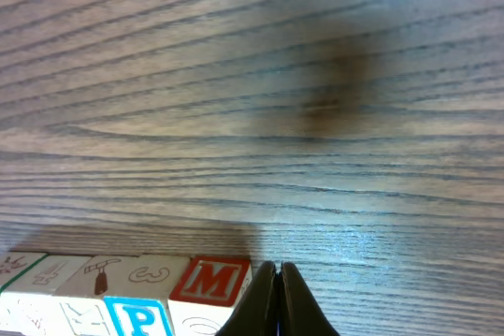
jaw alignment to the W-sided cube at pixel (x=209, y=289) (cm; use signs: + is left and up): 3.0, -3.4
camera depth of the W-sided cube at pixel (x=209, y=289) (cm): 13.4
